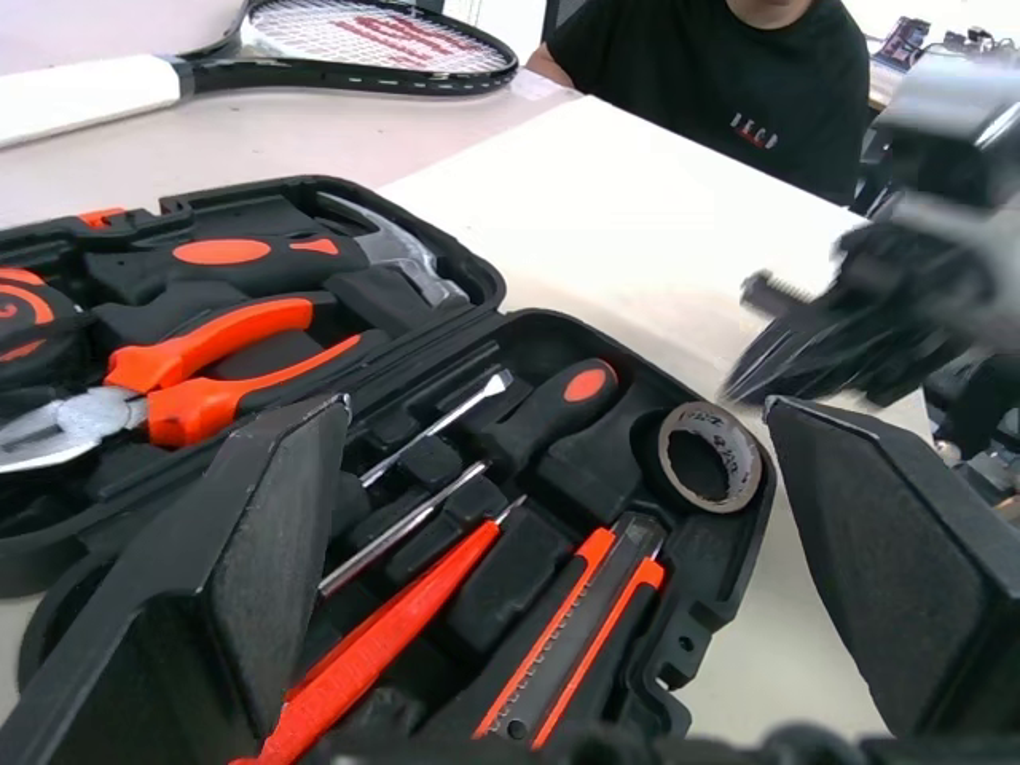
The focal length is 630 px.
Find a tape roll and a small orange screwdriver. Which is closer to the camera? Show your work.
Tape roll: pixel (711, 456), depth ≈ 26.4 cm
Small orange screwdriver: pixel (376, 647), depth ≈ 16.8 cm
Depths: 16.8 < 26.4
Closer: small orange screwdriver
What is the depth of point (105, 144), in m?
0.374
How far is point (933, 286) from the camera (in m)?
0.213
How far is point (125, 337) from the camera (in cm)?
21.8
